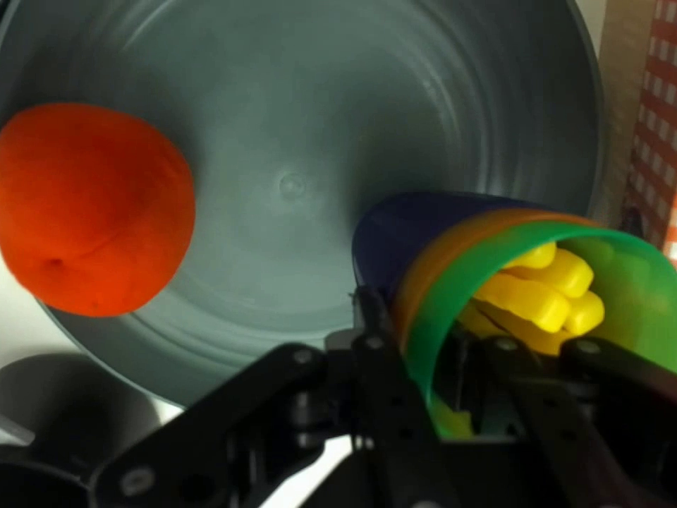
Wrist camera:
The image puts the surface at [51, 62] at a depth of 193 millimeters.
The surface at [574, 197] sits 230 millimeters from the camera.
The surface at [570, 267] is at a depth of 166 millimeters.
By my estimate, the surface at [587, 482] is 78 millimeters from the camera.
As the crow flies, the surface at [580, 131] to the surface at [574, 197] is 29 millimeters.
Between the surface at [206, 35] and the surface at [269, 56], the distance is 27 millimeters.
